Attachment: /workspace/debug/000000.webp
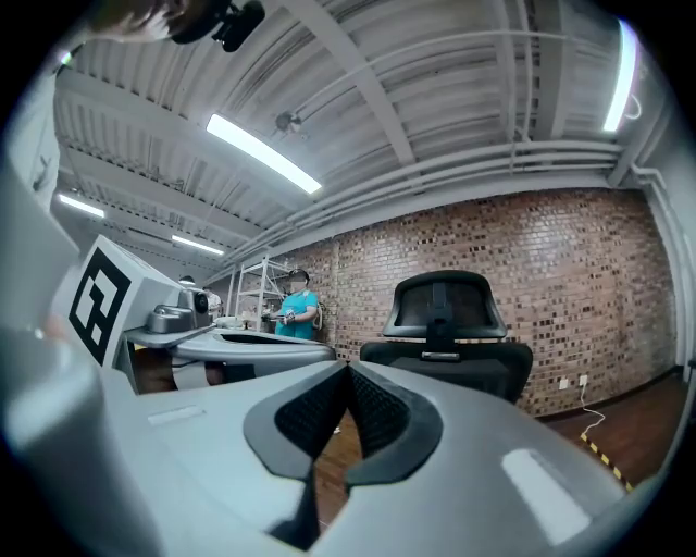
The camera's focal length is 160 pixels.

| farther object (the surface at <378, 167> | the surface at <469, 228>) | surface at <378, 167> |
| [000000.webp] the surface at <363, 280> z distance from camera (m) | 2.02 |
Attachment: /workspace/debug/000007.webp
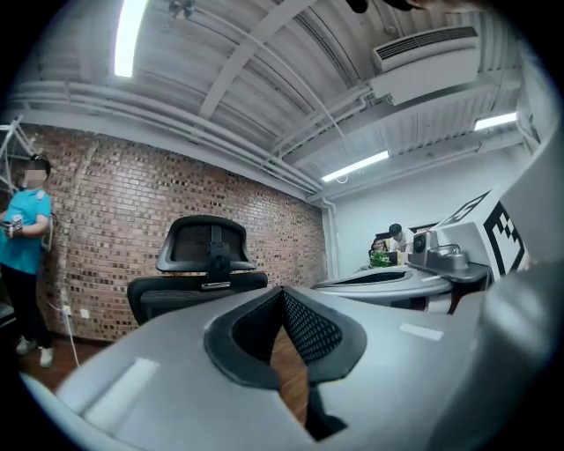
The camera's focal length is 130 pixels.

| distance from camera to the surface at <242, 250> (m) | 0.52 |
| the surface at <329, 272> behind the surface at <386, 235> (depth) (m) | 0.85 |
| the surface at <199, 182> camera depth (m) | 1.53 |
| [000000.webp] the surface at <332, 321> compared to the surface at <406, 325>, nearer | surface at <406, 325> |
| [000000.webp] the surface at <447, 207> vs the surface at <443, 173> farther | surface at <447, 207> |
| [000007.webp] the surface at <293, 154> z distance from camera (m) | 2.32 |
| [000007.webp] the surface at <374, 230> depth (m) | 2.71 |
